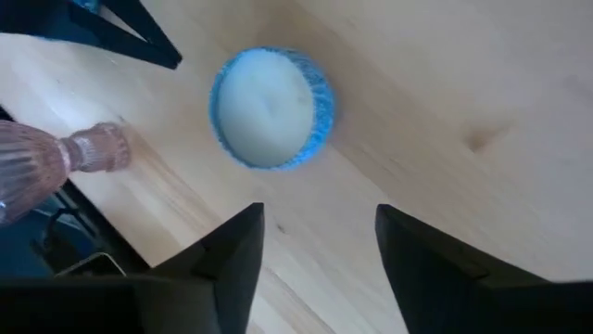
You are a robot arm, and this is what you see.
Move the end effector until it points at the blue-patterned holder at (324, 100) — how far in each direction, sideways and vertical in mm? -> right 4, then up 34
